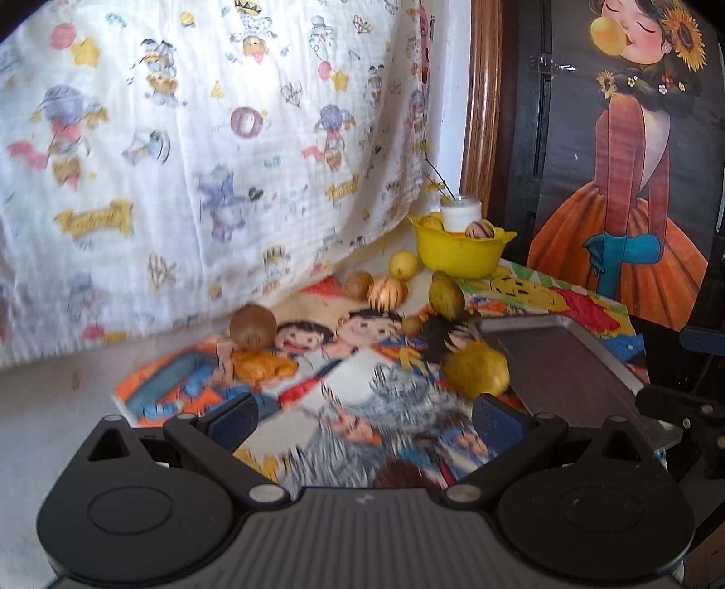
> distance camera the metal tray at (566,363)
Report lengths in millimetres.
390 millimetres
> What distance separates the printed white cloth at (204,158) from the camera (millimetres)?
255 millimetres
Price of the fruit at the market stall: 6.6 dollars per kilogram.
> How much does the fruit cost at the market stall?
6.6 dollars per kilogram
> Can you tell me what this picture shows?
A black gripper faces a table with a colourful cartoon-print covering, where fruit-like objects, a dark tray and a yellow container sit between a patterned white cloth and a large painting of a girl.
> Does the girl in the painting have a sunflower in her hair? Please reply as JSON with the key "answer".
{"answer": "yes"}
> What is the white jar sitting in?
The white jar is in the yellow container.
